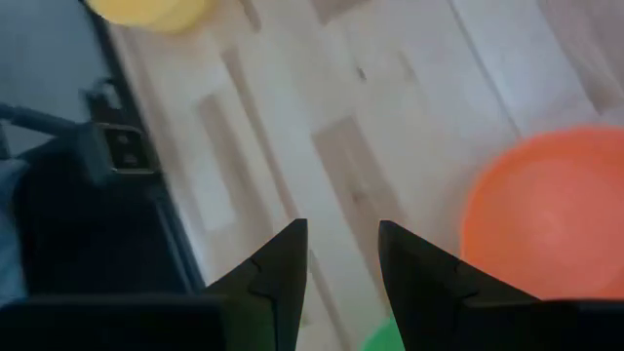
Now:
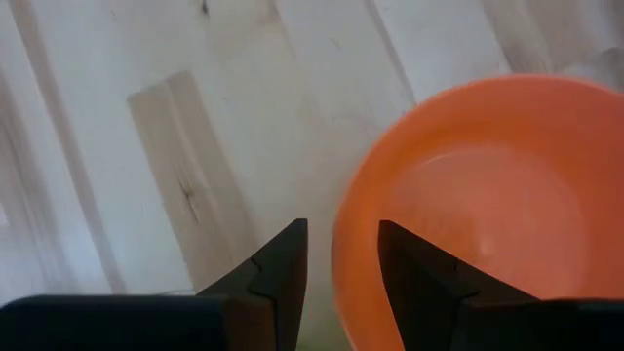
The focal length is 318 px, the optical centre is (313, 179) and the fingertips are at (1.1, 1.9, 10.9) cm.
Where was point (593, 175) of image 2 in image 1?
out of view
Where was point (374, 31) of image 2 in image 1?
[482, 79]
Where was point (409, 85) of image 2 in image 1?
[509, 113]
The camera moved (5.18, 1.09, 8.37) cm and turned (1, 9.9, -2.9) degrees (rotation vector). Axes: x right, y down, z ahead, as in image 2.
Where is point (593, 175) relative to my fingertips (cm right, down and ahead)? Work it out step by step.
In image 1: out of view, so can't triangulate
Depth ≈ 11.9 cm
Right of the camera = (x - centre x) · depth / focal length = (593 - 313) · 11.9 / 318 = 10.5 cm
Down from the camera = (y - centre y) · depth / focal length = (175 - 179) · 11.9 / 318 = -0.1 cm
Offset = (right, down, depth) - fingertips = (10.5, -0.1, 11.9) - (1.1, 1.9, 10.9) = (9.4, -2.0, 1.0) cm
Would the fingertips close on that exact spot? no
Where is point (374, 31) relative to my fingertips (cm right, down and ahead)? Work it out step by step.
In image 1: (482, 79)
Lens distortion: small
With the camera's turn undone = (482, 79) rotated by (-1, -9.9, 2.9) degrees = (420, 99)
Shift in y = 99 - 31 = 68 px
Pixels from centre = 99 - 179 = -80 px
Depth = (focal length · move down - pixels from centre · move ahead) / shift = (318 · 1.09 - (-80) · 8.37) / 68 = (346.62 - (-669.6)) / 68 = 1016.22 / 68 = 14.9 cm
Right of the camera = (x - centre x) · depth / focal length = (374 - 313) · 14.9 / 318 = 2.9 cm
Down from the camera = (y - centre y) · depth / focal length = (31 - 179) · 14.9 / 318 = -6.9 cm
Offset = (right, down, depth) - fingertips = (2.9, -6.9, 14.9) - (1.1, 1.9, 10.9) = (1.8, -8.8, 4.0) cm
Would the fingertips close on that exact spot? no
